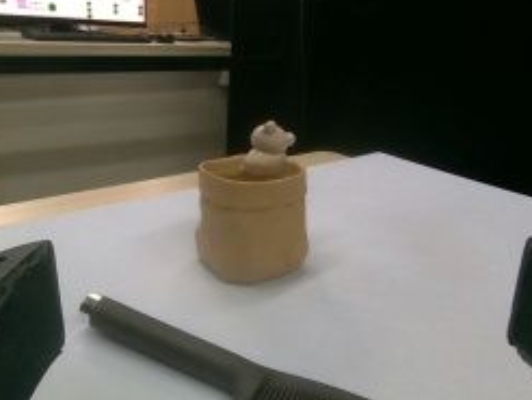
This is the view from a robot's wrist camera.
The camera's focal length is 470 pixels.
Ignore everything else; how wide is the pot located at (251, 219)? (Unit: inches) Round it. 3
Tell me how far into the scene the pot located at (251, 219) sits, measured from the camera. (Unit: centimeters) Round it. 31
